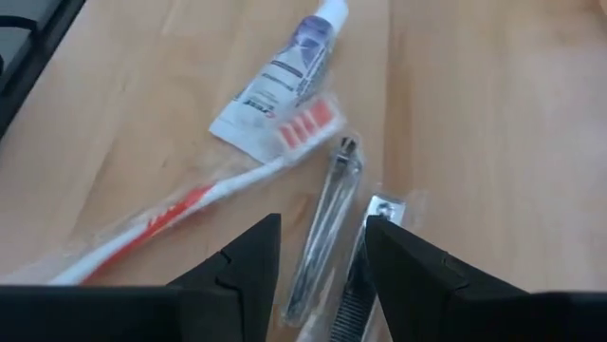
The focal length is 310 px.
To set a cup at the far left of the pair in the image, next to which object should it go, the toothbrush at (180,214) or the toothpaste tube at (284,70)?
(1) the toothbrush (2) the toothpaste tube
1
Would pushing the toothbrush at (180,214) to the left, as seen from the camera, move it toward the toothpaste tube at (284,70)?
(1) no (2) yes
1
